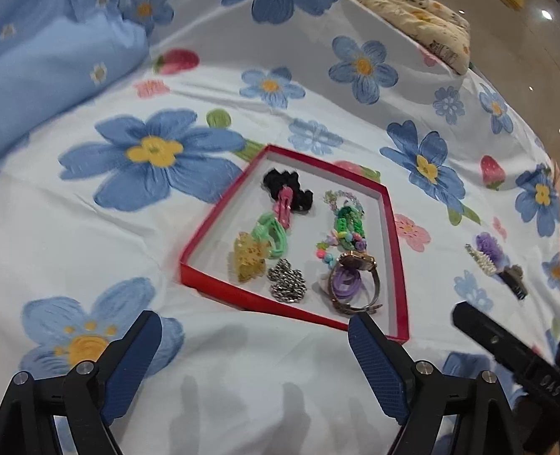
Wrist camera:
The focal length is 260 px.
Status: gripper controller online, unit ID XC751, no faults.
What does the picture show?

A tray of colourful hair ties and similar soft items sits on a flower-patterned cloth, with black gripper fingers in the foreground.

How far apart are the black scrunchie located at (288, 187) and the point at (411, 169) in real space, point to point?

~36.2 cm

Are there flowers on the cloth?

Yes, the cloth has flowers printed on it.

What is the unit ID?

The unit ID is XC751.

For the red tray located at (208, 237) and the point at (411, 169), which is farther from the camera?

The point at (411, 169) is more distant.

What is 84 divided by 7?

84 divided by 7 is 12.

Between the point at (261, 38) and the black scrunchie located at (288, 187), which is at greater depth?

The point at (261, 38), it's more distant.

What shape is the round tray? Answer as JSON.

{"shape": "rectangular", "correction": "the tray is not round"}

